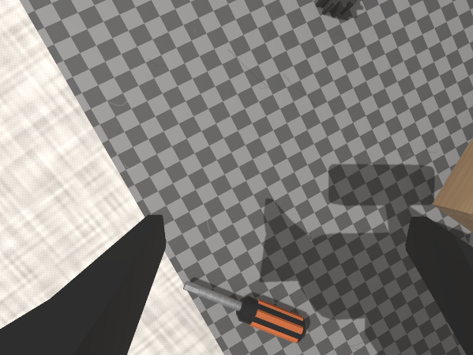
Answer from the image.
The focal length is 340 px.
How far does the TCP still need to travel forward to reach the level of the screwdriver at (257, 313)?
Around 76 mm to go.
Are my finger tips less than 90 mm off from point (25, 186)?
no
